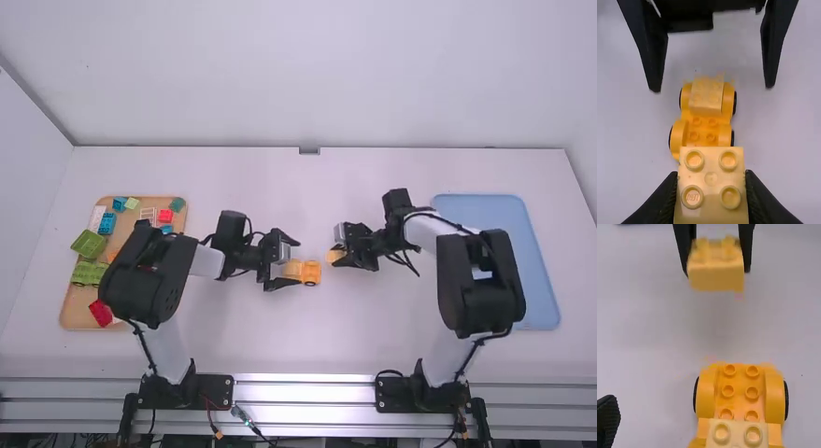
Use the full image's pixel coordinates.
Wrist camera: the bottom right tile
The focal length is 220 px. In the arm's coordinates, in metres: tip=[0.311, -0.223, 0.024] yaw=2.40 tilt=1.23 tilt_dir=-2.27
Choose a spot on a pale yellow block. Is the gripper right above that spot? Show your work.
Pale yellow block: pixel (737, 442)
Where the gripper would land: (728, 426)
Gap right in the picture ~ 0.005 m
Gap up in the picture ~ -0.008 m
Picture right, in the arm's axes = (cos(yaw), sin(yaw)) = (cos(2.40), sin(2.40)) = (-0.737, 0.675)
Picture up, in the arm's axes = (-sin(yaw), cos(yaw)) = (-0.675, -0.737)
Move = gap right * picture right + gap up * picture up = 0.005 * (-0.737, 0.675) + (-0.008) * (-0.675, -0.737) = (0.002, 0.009) m
New position = tip + move = (0.311, -0.223) + (0.002, 0.009) = (0.313, -0.214) m
Length of the move = sqrt(0.002**2 + 0.009**2) = 0.009 m
Lined up (within 0.02 m)? 0.009 < 0.02, so yes
